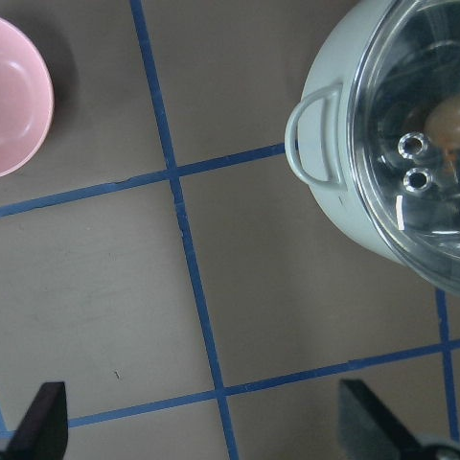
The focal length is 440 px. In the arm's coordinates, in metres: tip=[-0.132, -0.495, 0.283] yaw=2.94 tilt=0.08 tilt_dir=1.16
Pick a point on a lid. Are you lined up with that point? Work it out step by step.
Lid: at (414, 165)
Spot straight below the gripper: (181, 237)
Error right in the image ≈ 0.199 m
Error up in the image ≈ 0.069 m
Image right, in the arm's axes = (cos(yaw), sin(yaw)) = (cos(2.94), sin(2.94)) = (-0.980, 0.200)
Image up, in the arm's axes = (-sin(yaw), cos(yaw)) = (-0.200, -0.980)
Move = error right · image right + error up · image up = 0.199 · (-0.980, 0.200) + 0.069 · (-0.200, -0.980) = (-0.209, -0.028) m
New position = tip + move = (-0.132, -0.495) + (-0.209, -0.028) = (-0.341, -0.523) m
Distance to move = √((-0.209)² + (-0.028)²) = 0.211 m
Lined up (within 0.02 m)? 0.211 ≥ 0.02, so no
